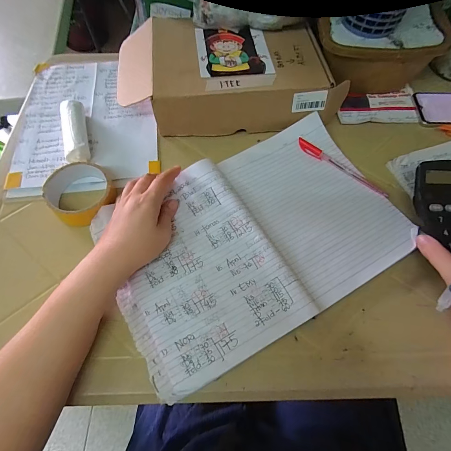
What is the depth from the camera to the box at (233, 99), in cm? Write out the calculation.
Edges: (117, 73), (350, 87)
Actual span across the line of sight ≈ 38.0 cm
Span in the image = √((350 − 117)² + (87 − 73)²) = 233 px
Focal length ≈ 280 px
Depth = focal length × actual span ÷ span in the image = 280 × 38.0 ÷ 233 = 45.7 cm
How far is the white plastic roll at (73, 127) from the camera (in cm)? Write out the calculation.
Edges: (70, 100), (78, 162)
Actual span across the line of sight ≈ 9.6 cm
Span in the image = √((78 − 70)² + (162 − 100)²) = 63 px
Depth = focal length × actual span ÷ span in the image = 280 × 9.6 ÷ 63 = 42.7 cm
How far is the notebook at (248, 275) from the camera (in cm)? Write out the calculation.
Edges: (150, 381), (408, 218)
Actual span across the line of sight ≈ 39.8 cm
Span in the image = √((408 − 150)² + (381 − 218)²) = 305 px
Depth = focal length × actual span ÷ span in the image = 280 × 39.8 ÷ 305 = 36.5 cm
